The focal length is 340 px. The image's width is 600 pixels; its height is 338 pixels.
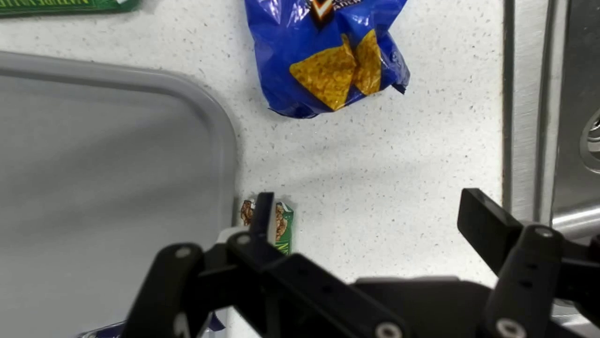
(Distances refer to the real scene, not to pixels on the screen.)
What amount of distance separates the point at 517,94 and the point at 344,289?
0.857 feet

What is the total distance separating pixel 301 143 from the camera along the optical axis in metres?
0.28

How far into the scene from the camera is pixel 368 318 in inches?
2.85

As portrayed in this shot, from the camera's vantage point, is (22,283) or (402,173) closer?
(402,173)

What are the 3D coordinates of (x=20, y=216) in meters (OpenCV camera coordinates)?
(-0.245, 0.044, 0.297)

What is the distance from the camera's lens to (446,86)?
267 millimetres

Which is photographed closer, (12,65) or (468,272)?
(12,65)

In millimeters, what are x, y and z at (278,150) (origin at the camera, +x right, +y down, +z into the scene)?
(-20, -12, 285)

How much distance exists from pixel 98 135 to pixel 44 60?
0.206 feet

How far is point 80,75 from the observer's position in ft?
0.77

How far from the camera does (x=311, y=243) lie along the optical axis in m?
0.33

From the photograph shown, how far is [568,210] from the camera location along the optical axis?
18.01 inches

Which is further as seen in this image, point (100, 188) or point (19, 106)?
point (100, 188)

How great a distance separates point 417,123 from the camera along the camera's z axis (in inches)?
11.03

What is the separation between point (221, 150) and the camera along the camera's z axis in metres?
0.26

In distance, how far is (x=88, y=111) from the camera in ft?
0.85

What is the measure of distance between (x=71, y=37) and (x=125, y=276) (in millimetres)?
220

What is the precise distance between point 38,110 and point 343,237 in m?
0.27

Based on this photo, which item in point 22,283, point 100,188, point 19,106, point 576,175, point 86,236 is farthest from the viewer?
point 576,175

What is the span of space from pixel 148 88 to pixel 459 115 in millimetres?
243

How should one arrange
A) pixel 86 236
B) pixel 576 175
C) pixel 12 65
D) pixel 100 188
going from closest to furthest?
pixel 12 65
pixel 100 188
pixel 86 236
pixel 576 175

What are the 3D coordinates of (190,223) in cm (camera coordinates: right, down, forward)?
(-10.3, 5.3, 31.0)

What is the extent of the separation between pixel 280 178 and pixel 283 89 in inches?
3.88
